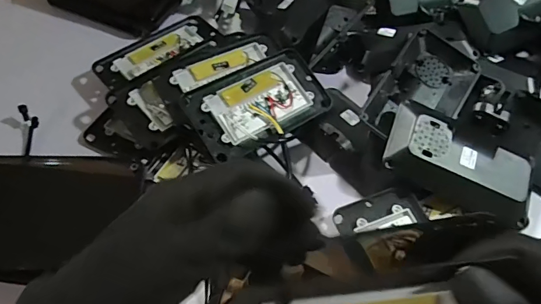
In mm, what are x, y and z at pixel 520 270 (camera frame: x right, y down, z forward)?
(119, 56, 198)

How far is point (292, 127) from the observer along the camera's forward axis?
458mm

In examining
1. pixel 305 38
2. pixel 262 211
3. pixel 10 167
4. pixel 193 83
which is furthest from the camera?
pixel 305 38

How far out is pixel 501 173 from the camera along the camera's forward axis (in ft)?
1.363

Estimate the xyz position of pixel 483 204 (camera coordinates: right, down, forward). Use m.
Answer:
(0.216, 0.053, 0.424)

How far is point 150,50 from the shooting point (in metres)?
0.516

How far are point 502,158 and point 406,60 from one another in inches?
5.87

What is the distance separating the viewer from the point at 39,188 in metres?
0.419

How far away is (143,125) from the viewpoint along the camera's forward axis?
0.448 metres

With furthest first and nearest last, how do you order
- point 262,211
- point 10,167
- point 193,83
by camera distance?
1. point 193,83
2. point 10,167
3. point 262,211

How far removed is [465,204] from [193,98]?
0.991ft

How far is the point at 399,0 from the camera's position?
58.1cm

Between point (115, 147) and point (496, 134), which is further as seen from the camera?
point (115, 147)

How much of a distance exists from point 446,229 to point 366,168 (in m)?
0.219

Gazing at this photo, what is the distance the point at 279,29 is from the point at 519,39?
30.9cm

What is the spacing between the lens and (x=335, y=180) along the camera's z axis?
1.465ft

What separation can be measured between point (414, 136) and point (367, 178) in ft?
0.212

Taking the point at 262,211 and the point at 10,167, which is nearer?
the point at 262,211

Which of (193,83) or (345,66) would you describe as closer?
(193,83)

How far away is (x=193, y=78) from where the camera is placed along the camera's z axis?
1.528 feet

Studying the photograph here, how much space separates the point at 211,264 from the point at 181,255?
0.55 inches

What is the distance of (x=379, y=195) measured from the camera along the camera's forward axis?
42.0 centimetres

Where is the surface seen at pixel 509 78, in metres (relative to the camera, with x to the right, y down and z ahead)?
(0.293, -0.090, 0.511)
